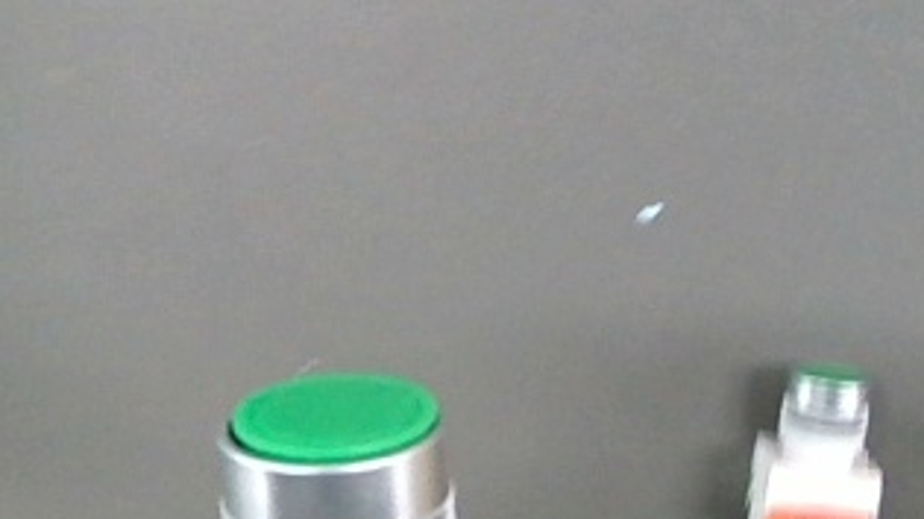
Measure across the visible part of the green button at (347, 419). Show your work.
Actual span ≈ 2.4 cm
Edges: (233, 419), (438, 419)
Span in pixels = 438 − 233 = 205 px
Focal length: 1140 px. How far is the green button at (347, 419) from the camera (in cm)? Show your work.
Depth = focal length × actual span / span in pixels = 1140 × 2.4 / 205 = 13.3 cm
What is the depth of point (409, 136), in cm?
38.0
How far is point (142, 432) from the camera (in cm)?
41.6
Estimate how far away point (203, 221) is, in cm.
39.5
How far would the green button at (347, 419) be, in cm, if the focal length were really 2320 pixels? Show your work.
Depth = focal length × actual span / span in pixels = 2320 × 2.4 / 205 = 27.2 cm
